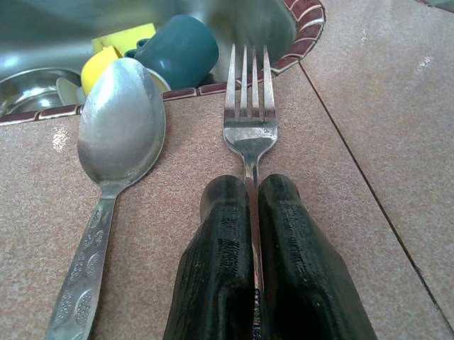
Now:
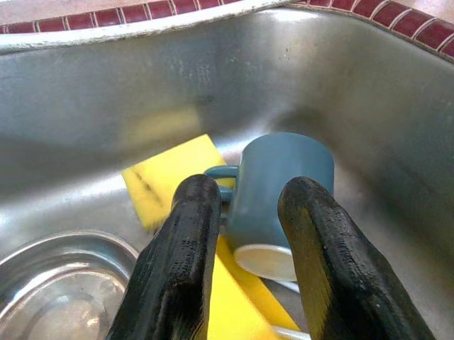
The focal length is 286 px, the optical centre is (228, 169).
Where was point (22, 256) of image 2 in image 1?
[18, 77]
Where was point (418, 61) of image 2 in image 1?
out of view
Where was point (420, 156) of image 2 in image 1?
[246, 32]
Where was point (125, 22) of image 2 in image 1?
out of view
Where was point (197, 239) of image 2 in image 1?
on the gripper
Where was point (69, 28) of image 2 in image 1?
out of view
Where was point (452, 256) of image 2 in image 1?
hidden
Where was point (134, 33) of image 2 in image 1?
out of view
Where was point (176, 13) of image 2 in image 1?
out of view
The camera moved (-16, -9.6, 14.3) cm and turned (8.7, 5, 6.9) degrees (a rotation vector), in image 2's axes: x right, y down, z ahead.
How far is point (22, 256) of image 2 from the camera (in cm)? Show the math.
Same point in image 1: (18, 77)
Lens distortion: small
With the camera's turn undone = (18, 77) rotated by (-8.7, -5, -6.9) degrees = (-23, 146)
Parallax in y = 146 − 256 = -110 px
Pixels from centre = 146 − 169 = -23 px
Depth = (focal length × move down − pixels from centre × move ahead) / parallax = (286 × (-9.6) − (-23) × 14.3) / (-110) = (-2745.6 − (-328.9)) / (-110) = -2416.7 / (-110) = 22.0 cm
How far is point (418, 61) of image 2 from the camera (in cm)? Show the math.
Same point in image 1: out of view, so can't triangulate
Estimated depth ≈ 18.2 cm
